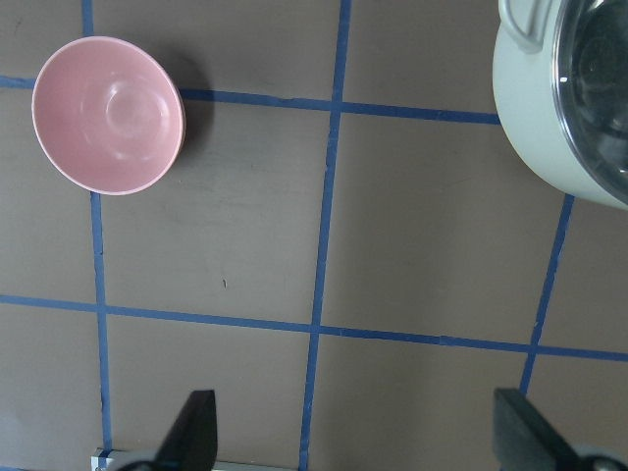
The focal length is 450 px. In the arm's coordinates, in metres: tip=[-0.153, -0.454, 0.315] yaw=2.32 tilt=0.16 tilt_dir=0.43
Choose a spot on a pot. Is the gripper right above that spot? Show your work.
Pot: pixel (561, 49)
Where the gripper would land: (344, 214)
Error right in the image: about 0.143 m
Error up in the image: about 0.139 m
Image right, in the arm's axes = (cos(yaw), sin(yaw)) = (cos(2.32), sin(2.32)) = (-0.681, 0.732)
Image up, in the arm's axes = (-sin(yaw), cos(yaw)) = (-0.732, -0.681)
Move = error right * image right + error up * image up = 0.143 * (-0.681, 0.732) + 0.139 * (-0.732, -0.681) = (-0.199, 0.010) m
Target = tip + move = (-0.153, -0.454) + (-0.199, 0.010) = (-0.352, -0.444) m
Distance to move = sqrt((-0.199)^2 + 0.010^2) = 0.199 m
Lined up (within 0.02 m)? 0.199 >= 0.02, so no
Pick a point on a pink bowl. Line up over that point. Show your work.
Pink bowl: pixel (110, 118)
Where the gripper would land: (344, 214)
Error right in the image: about -0.225 m
Error up in the image: about 0.099 m
Image right, in the arm's axes = (cos(yaw), sin(yaw)) = (cos(2.32), sin(2.32)) = (-0.681, 0.732)
Image up, in the arm's axes = (-sin(yaw), cos(yaw)) = (-0.732, -0.681)
Move = error right * image right + error up * image up = -0.225 * (-0.681, 0.732) + 0.099 * (-0.732, -0.681) = (0.081, -0.232) m
Target = tip + move = (-0.153, -0.454) + (0.081, -0.232) = (-0.072, -0.686) m
Distance to move = sqrt(0.081^2 + (-0.232)^2) = 0.246 m
Lined up to begin with (within 0.02 m)? 0.246 >= 0.02, so no
